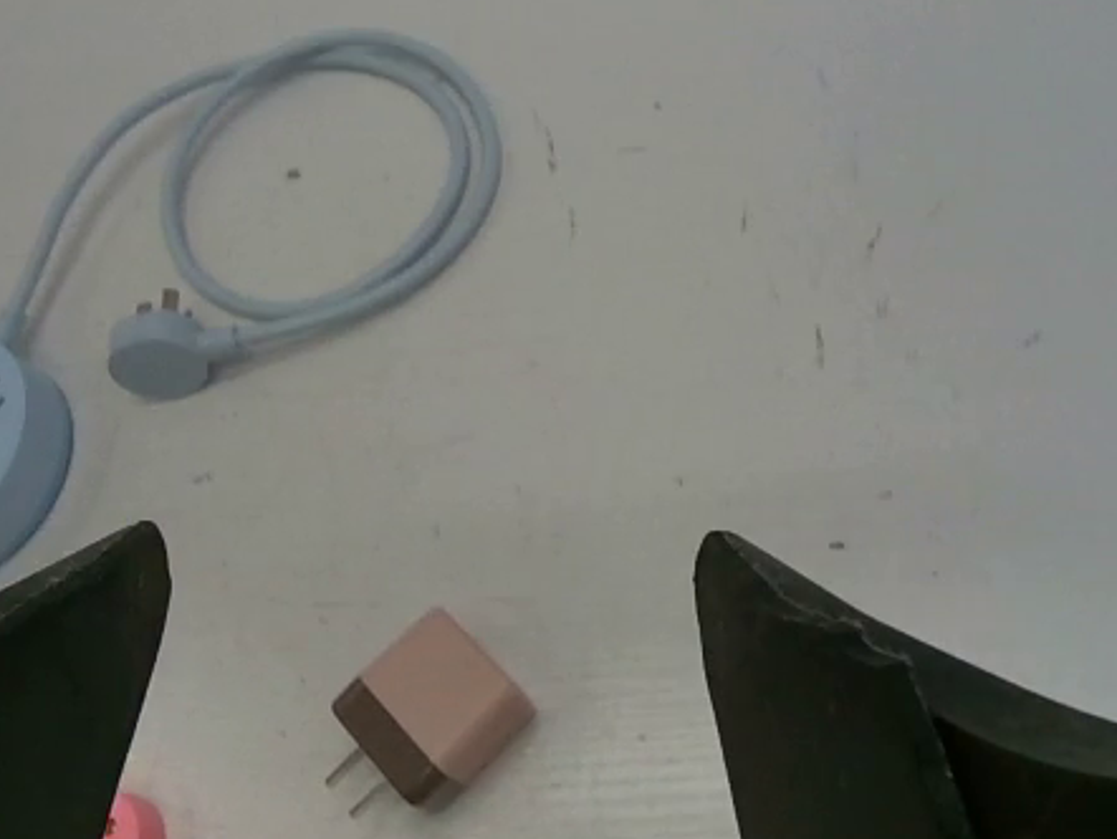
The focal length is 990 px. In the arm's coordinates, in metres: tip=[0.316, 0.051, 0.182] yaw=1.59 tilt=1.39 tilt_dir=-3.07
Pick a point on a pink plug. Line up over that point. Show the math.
Pink plug: at (135, 835)
Spot straight below the gripper: (603, 759)
Error right in the picture ≈ -0.144 m
Error up in the picture ≈ -0.020 m
Picture right, in the arm's axes = (cos(yaw), sin(yaw)) = (cos(1.59), sin(1.59)) = (-0.019, 1.000)
Picture up, in the arm's axes = (-sin(yaw), cos(yaw)) = (-1.000, -0.019)
Move = error right × picture right + error up × picture up = -0.144 × (-0.019, 1.000) + (-0.020) × (-1.000, -0.019) = (0.023, -0.144) m
Target = tip + move = (0.316, 0.051) + (0.023, -0.144) = (0.339, -0.093) m
Length of the move = √(0.023² + (-0.144)²) = 0.146 m
Already lined up (within 0.02 m)? 0.146 ≥ 0.02, so no
